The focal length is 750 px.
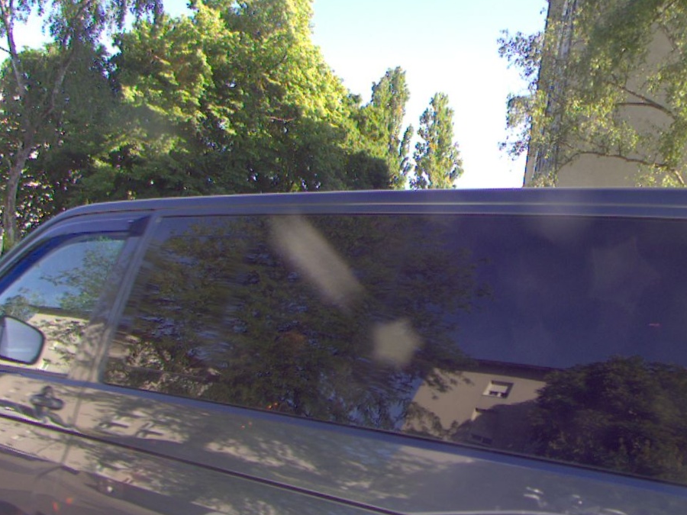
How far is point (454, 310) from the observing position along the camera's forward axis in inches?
75.1

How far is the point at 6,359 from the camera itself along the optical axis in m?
3.29

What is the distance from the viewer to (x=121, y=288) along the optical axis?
2758 millimetres

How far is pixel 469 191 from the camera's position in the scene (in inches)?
77.5

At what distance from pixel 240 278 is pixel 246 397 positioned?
465 mm

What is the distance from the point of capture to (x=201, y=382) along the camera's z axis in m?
2.32

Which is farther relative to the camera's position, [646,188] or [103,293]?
[103,293]

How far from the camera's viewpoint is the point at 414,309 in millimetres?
1858

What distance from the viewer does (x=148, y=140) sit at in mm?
39106

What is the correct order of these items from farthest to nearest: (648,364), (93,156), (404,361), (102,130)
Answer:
(93,156) > (102,130) > (404,361) > (648,364)

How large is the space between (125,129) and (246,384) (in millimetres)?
35766

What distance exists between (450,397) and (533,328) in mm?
260

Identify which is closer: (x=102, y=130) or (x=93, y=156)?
(x=102, y=130)

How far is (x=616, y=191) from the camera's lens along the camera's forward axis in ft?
5.61

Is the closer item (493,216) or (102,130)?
(493,216)

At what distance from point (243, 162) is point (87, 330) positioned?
35544 millimetres

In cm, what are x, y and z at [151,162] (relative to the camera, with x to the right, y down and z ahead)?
(-861, -404, 3781)

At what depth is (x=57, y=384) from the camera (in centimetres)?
274

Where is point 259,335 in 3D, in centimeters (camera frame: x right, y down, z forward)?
(-31, 29, 299)

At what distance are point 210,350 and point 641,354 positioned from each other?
4.91 feet

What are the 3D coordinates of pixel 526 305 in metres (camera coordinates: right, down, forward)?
(0.43, 0.11, 1.74)

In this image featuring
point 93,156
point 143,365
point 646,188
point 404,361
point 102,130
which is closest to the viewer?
point 646,188

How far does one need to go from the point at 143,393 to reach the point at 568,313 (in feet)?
4.57
